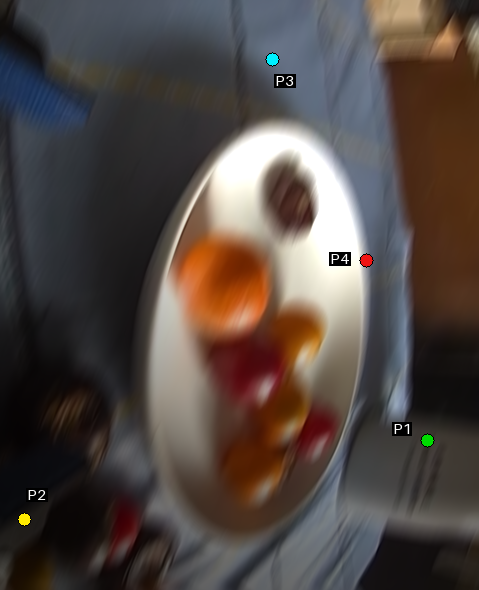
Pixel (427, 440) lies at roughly 44.5 cm from the camera.
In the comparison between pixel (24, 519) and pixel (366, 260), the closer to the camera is pixel (24, 519).
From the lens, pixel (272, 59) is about 29.6 cm away.
